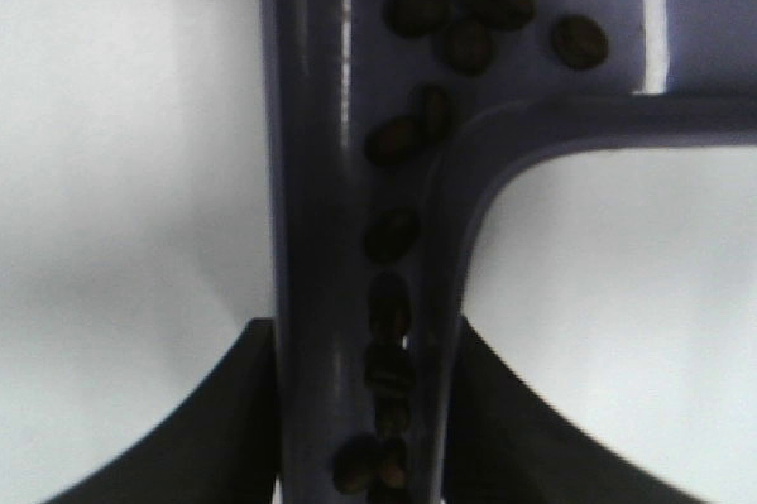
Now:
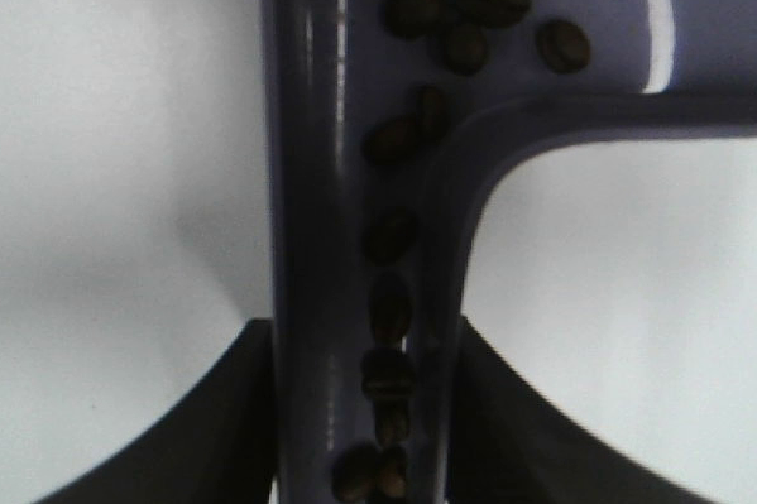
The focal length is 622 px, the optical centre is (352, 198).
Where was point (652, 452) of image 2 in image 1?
out of view
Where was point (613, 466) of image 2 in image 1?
on the gripper
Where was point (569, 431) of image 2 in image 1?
on the gripper
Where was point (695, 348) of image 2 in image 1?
out of view
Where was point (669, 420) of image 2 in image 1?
out of view
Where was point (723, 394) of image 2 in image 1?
out of view
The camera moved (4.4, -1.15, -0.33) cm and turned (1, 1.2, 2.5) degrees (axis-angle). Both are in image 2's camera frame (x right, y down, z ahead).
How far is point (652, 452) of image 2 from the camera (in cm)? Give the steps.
Match in image 1: out of view, so can't triangulate
Depth ~ 16.8 cm
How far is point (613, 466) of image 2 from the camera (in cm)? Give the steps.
Match in image 1: it moves with the camera, so can't triangulate
Depth ~ 7.1 cm
